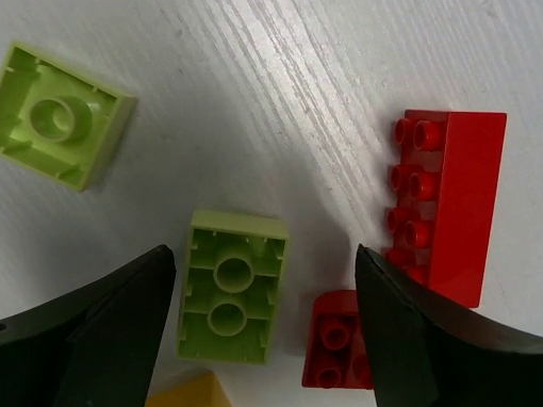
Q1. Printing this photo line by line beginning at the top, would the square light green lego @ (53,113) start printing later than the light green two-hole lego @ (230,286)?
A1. No.

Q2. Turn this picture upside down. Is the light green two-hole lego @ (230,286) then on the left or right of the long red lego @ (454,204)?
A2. Right.

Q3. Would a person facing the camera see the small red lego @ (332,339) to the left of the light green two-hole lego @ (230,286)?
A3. Yes.

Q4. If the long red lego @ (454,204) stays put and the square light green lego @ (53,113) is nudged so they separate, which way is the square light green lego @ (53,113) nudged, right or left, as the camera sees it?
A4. Left.

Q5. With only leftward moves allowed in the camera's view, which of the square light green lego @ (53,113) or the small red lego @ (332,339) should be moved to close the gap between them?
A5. The small red lego.

